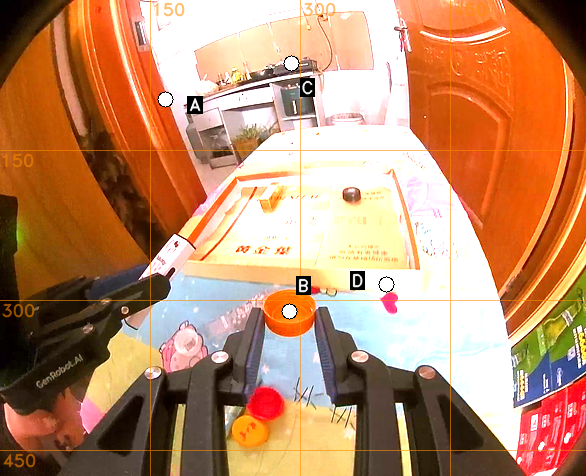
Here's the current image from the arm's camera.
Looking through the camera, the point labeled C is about 121.4 cm away.
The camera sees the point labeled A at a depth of 30.4 cm.
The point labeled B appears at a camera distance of 12.6 cm.
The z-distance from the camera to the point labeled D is 21.3 cm.
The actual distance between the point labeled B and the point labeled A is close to 44.7 cm.
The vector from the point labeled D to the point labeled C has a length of 176.4 cm.
